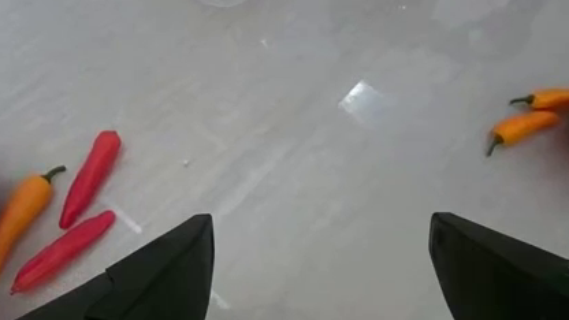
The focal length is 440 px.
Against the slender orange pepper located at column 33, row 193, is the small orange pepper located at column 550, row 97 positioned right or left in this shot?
right
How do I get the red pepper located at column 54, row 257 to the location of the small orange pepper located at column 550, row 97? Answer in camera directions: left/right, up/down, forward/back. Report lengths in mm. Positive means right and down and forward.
(288, -89, 69)
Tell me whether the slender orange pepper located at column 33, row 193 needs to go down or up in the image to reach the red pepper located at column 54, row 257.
down
